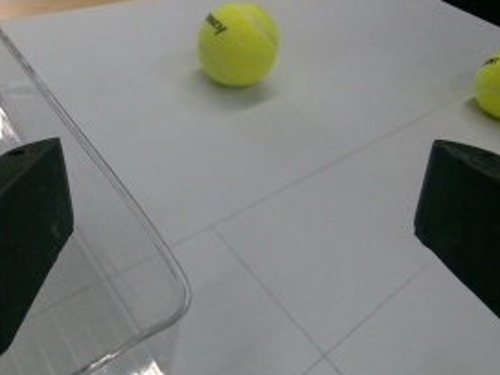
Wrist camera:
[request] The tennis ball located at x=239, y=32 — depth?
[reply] 29.8 centimeters
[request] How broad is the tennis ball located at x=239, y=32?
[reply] 6.0 centimeters
